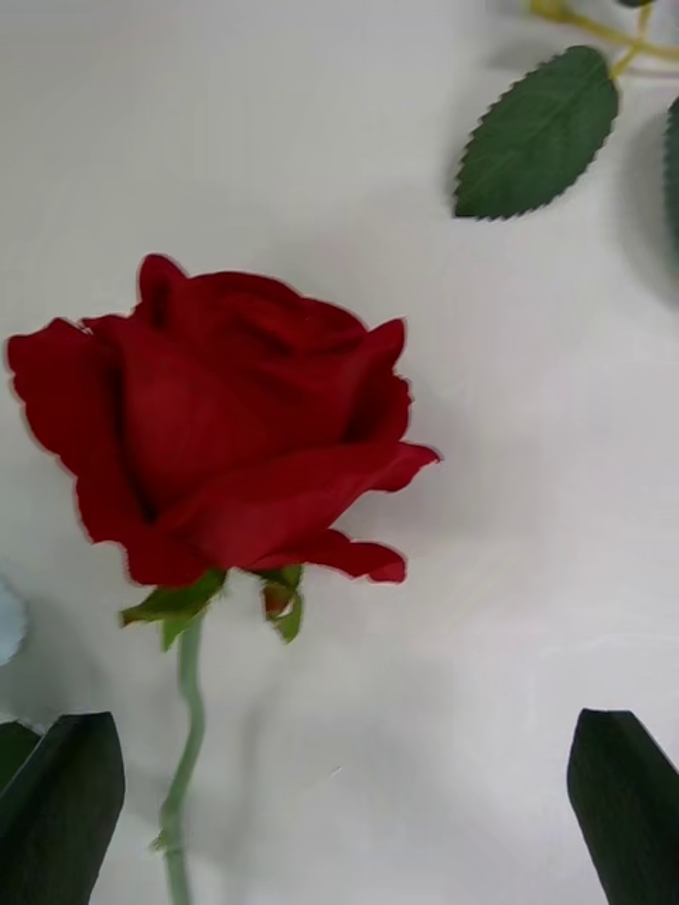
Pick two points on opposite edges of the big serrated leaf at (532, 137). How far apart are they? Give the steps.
True size ≈ 2.8 cm
Opposite edges: (497, 102), (575, 180)
Size in pixels = √((575 − 497)² + (180 − 102)²) = 110 px
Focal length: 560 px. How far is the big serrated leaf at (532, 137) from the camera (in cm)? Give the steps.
Depth = focal length × true size / size in pixels = 560 × 2.8 / 110 = 14.3 cm
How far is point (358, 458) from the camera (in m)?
0.100
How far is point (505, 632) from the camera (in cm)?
15.3
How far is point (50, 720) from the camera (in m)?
0.191
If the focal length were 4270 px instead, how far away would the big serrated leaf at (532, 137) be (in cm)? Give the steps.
Depth = focal length × true size / size in pixels = 4270 × 2.8 / 110 = 108.7 cm
